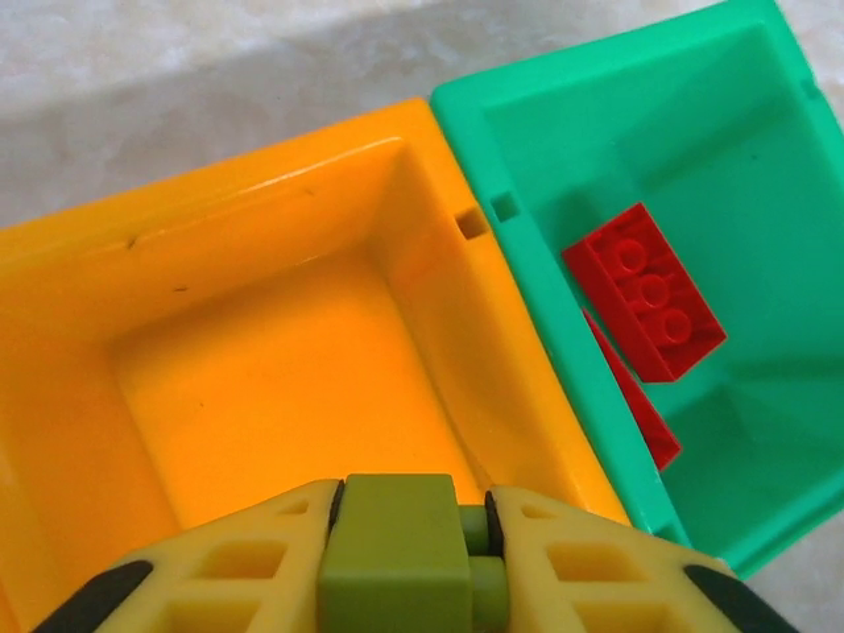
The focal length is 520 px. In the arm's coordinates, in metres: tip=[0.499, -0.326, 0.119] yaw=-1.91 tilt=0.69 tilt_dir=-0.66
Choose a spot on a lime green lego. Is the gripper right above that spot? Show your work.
Lime green lego: at (397, 546)
Where the gripper would land: (417, 510)
Gap right in the picture ≈ -0.009 m
Gap up in the picture ≈ 0.000 m
Picture right, in the arm's axes = (cos(yaw), sin(yaw)) = (cos(-1.91), sin(-1.91)) = (-0.333, -0.943)
Picture up, in the arm's axes = (-sin(yaw), cos(yaw)) = (0.943, -0.333)
Move = gap right · picture right + gap up · picture up = -0.009 · (-0.333, -0.943) + 0.000 · (0.943, -0.333) = (0.003, 0.008) m
New position = tip + move = (0.499, -0.326) + (0.003, 0.008) = (0.502, -0.318) m
Distance to move = √(0.003² + 0.008²) = 0.009 m
Lined up (within 0.02 m)? 0.009 < 0.02, so yes
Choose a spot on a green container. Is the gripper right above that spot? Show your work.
Green container: at (582, 53)
Where the gripper would land: (417, 510)
Gap right in the picture ≈ 0.050 m
Gap up in the picture ≈ 0.115 m
Picture right, in the arm's axes = (cos(yaw), sin(yaw)) = (cos(-1.91), sin(-1.91)) = (-0.333, -0.943)
Picture up, in the arm's axes = (-sin(yaw), cos(yaw)) = (0.943, -0.333)
Move = gap right · picture right + gap up · picture up = 0.050 · (-0.333, -0.943) + 0.115 · (0.943, -0.333) = (0.092, -0.085) m
New position = tip + move = (0.499, -0.326) + (0.092, -0.085) = (0.591, -0.411) m
Distance to move = √(0.092² + (-0.085)²) = 0.125 m
Lined up (within 0.02 m)? 0.125 ≥ 0.02, so no
